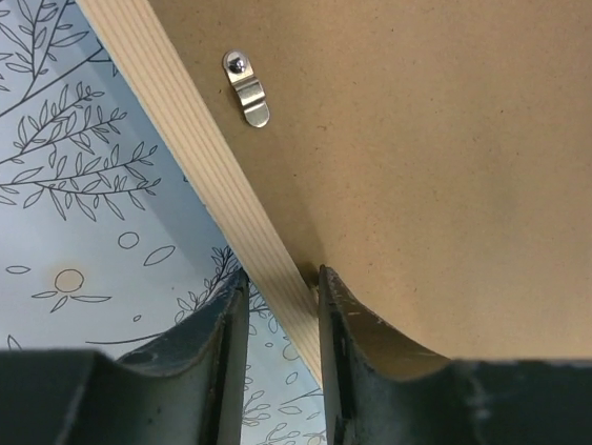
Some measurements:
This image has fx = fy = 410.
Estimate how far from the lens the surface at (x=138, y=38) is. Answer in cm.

Maybe 10.3 centimetres.

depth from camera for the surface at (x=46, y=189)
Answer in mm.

119 millimetres.

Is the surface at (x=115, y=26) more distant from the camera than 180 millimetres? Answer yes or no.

No

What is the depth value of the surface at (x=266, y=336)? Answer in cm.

Maybe 16.4 centimetres.

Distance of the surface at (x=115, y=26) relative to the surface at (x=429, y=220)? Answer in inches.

About 5.0 inches, straight-line.

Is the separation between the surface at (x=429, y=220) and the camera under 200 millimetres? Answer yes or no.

Yes

